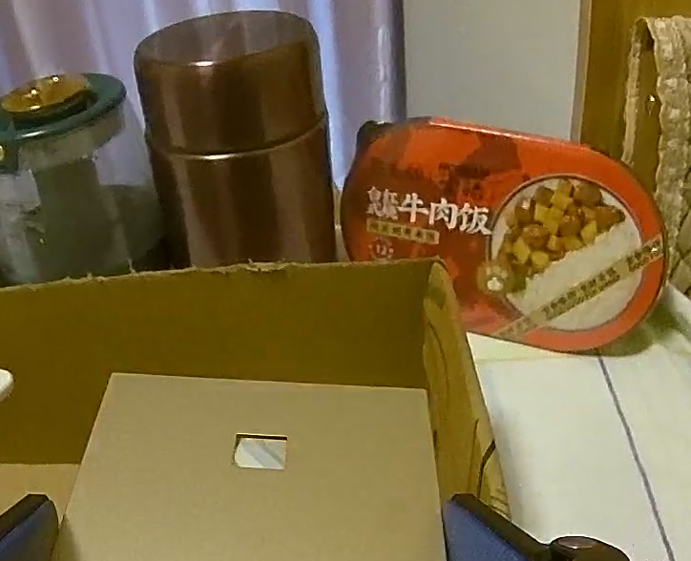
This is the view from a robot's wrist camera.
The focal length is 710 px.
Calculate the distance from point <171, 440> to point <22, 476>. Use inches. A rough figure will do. 11 inches
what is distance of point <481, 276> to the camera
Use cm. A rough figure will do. 44 centimetres
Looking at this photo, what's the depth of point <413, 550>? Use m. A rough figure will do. 0.13 metres
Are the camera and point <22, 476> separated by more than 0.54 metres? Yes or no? no
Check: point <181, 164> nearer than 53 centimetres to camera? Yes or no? yes
